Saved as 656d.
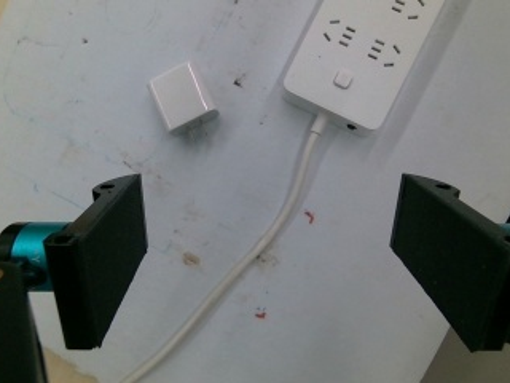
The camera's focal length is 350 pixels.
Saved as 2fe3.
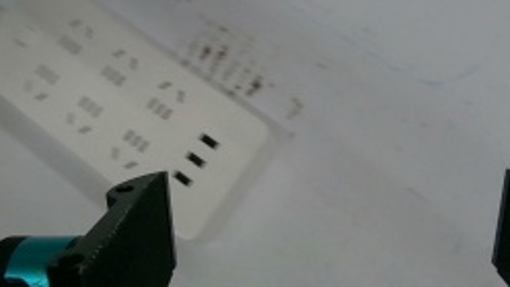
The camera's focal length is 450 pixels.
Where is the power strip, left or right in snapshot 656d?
right
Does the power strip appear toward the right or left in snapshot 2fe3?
left
